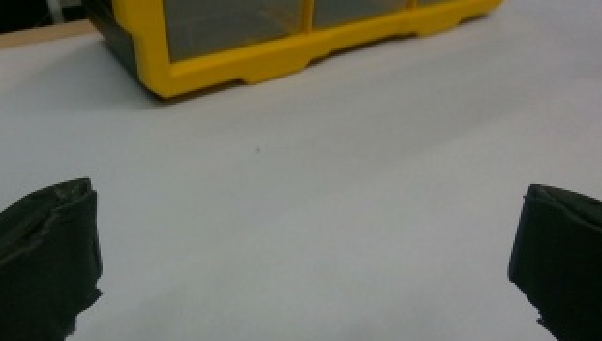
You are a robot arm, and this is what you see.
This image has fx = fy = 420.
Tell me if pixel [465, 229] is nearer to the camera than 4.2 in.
no

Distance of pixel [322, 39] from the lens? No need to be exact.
About 13 in from the camera.

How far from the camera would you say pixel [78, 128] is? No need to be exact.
Depth: 10 in.

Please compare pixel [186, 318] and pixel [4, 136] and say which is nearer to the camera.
Pixel [186, 318] is closer to the camera.

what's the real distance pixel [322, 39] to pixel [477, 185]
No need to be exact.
approx 7 in

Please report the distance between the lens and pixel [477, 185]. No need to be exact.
Depth: 10 in.

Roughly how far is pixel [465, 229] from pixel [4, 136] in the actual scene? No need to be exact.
Just about 10 in.

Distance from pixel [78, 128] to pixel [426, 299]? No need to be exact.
Around 9 in.

